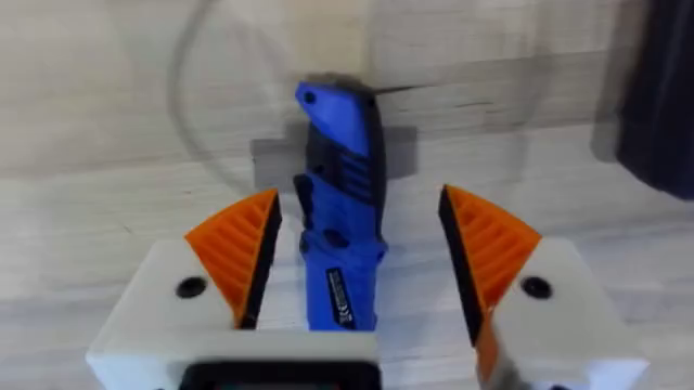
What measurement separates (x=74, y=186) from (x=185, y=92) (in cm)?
9.8

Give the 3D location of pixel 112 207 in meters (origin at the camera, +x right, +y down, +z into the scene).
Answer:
(-0.157, 0.012, 0.261)

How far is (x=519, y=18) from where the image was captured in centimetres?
23.6

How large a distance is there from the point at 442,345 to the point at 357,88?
0.728 feet

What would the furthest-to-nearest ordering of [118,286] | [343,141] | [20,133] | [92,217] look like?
[118,286], [92,217], [20,133], [343,141]

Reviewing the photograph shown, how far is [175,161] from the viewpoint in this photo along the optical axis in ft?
0.828

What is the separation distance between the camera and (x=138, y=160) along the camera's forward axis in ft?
0.821

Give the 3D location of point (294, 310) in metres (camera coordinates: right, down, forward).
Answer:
(-0.044, 0.093, 0.304)

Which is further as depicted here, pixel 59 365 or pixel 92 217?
pixel 59 365

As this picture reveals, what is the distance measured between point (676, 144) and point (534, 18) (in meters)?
0.105

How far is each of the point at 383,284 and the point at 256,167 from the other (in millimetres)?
129

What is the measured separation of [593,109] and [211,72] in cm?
24.3

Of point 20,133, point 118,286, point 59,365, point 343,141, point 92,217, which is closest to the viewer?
point 343,141

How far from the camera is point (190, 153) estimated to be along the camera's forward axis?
25.1cm

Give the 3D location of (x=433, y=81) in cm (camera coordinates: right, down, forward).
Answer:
(5.1, -6.7, 24.6)

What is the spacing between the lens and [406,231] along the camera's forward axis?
284mm

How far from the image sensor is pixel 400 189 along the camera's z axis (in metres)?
0.271

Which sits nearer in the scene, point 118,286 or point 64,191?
point 64,191

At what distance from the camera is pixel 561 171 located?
27.5 centimetres

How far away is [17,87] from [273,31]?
151 millimetres

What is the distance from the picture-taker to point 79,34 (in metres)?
0.221

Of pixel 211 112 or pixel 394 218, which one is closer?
pixel 211 112

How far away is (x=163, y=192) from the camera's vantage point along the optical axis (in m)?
0.259
